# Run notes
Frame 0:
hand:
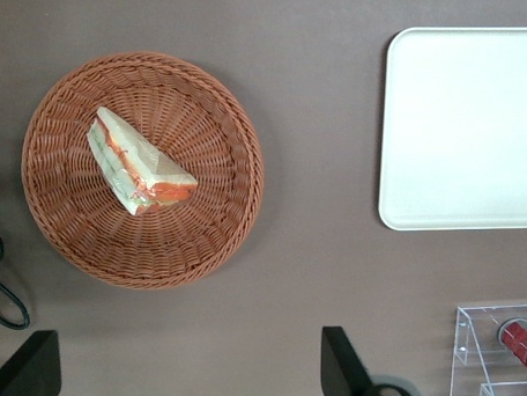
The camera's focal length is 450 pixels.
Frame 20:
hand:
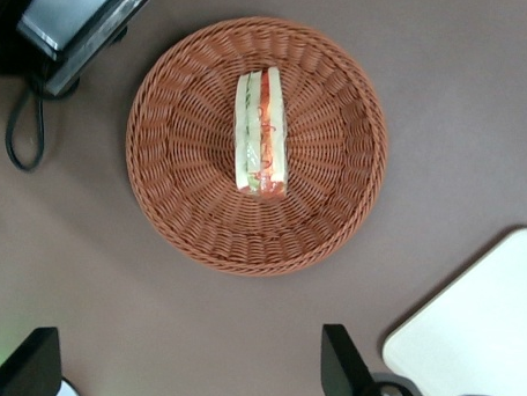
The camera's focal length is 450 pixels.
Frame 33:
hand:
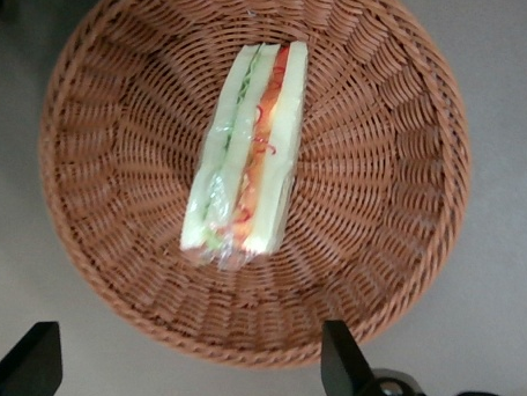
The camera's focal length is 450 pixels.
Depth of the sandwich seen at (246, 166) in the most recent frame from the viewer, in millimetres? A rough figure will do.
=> 249 millimetres.
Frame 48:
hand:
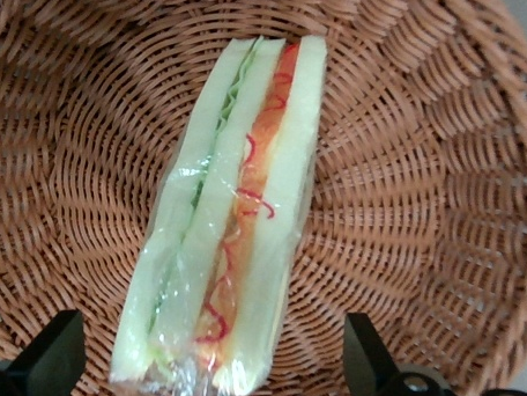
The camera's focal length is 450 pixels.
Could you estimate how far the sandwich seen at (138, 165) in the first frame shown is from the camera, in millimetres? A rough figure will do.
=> 477 millimetres.
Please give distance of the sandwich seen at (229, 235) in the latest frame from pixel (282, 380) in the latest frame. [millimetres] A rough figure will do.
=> 157 millimetres.
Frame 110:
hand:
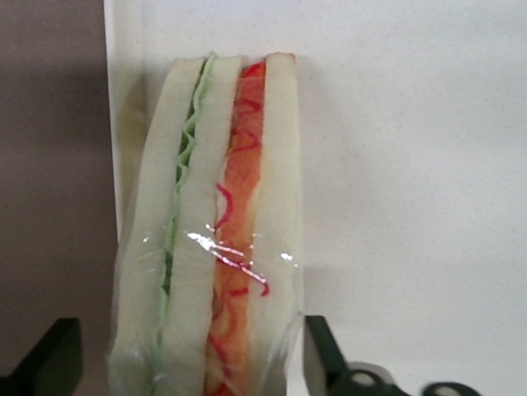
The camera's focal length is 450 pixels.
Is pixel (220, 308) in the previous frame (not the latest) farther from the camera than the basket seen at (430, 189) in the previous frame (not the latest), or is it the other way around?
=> The basket seen at (430, 189) in the previous frame (not the latest).
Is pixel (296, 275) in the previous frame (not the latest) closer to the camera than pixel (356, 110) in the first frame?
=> Yes.
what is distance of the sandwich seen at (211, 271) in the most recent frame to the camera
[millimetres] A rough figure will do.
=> 134 millimetres.
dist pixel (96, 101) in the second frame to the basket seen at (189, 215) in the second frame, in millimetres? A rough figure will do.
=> 182 millimetres.
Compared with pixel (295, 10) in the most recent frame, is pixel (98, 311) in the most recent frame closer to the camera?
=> No.
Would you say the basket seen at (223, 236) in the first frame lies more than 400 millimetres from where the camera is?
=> Yes.
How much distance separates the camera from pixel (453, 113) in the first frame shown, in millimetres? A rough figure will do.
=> 597 millimetres.
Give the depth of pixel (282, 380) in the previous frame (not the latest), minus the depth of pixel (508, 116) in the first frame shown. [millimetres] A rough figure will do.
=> -329 millimetres.
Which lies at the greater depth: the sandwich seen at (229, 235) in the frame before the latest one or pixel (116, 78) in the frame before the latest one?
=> Pixel (116, 78) in the frame before the latest one.
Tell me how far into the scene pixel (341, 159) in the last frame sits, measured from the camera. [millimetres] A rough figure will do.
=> 188 millimetres.
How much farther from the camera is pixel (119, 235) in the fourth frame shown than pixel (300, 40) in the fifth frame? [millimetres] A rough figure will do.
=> 86 millimetres.
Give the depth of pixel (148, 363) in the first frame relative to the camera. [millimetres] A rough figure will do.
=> 668 millimetres.
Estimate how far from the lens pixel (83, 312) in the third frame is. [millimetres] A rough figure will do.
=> 415 millimetres.
